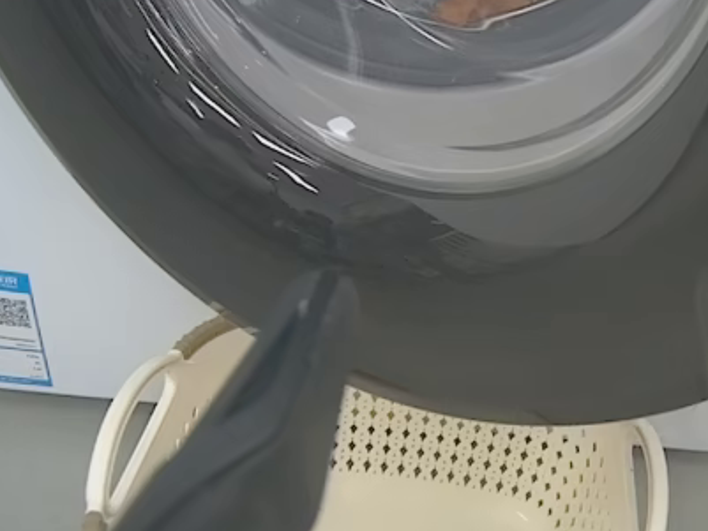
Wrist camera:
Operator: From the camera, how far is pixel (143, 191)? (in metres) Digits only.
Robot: 0.433
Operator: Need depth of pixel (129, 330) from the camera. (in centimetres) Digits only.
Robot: 59.7
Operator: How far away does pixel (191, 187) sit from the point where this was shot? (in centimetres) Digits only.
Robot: 43.4
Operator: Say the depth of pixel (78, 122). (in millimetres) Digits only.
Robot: 433
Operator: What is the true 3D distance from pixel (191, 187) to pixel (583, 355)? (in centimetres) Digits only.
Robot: 20.6
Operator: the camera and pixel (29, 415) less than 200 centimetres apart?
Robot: Yes
